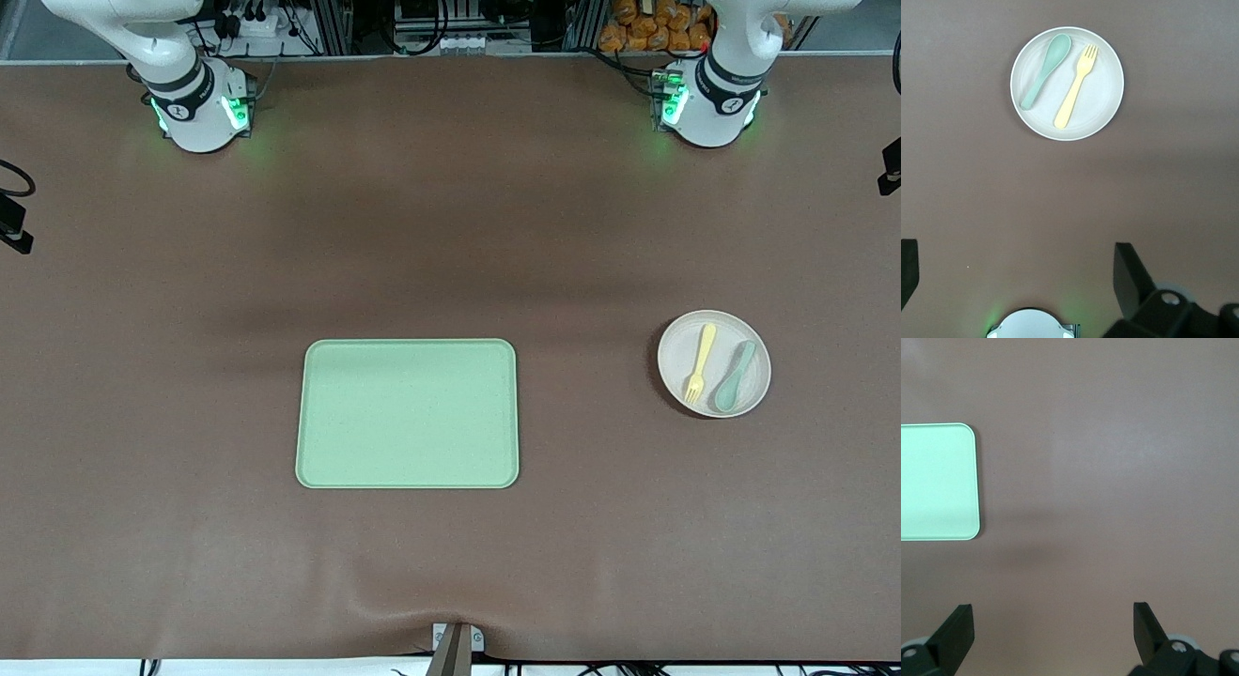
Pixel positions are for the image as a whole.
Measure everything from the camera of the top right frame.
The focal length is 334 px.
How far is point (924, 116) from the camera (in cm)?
62.2
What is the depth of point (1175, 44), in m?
0.59
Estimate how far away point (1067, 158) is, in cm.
63.7
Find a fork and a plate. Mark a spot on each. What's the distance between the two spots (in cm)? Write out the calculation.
Fork: at (1073, 86), depth: about 60.2 cm
Plate: at (1099, 111), depth: about 61.2 cm
Difference across the image: about 6.6 cm
Depth difference = 61.2 - 60.2 = 1.0 cm
Total distance = sqrt(difference across the image^2 + depth difference^2) = sqrt(6.6^2 + 1.0^2) = 6.7 cm
